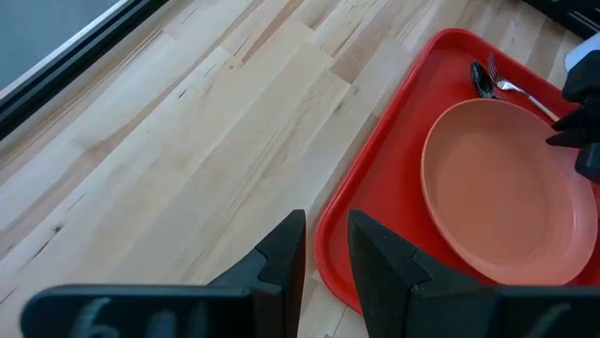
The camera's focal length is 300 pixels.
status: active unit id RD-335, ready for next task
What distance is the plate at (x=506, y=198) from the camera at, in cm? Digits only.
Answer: 41.8
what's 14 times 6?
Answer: it's 84
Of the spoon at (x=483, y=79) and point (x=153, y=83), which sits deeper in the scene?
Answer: spoon at (x=483, y=79)
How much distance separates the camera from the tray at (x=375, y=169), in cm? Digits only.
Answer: 39.8
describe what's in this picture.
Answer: a black gripper is over a wooden table with a red tray holding an orange-pink dish, a fork and a dark utensil, and another black gripper reaches in from the right.
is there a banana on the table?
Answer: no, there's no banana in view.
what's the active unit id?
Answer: the active unit id is RD-335.
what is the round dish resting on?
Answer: the dish is on the red tray.
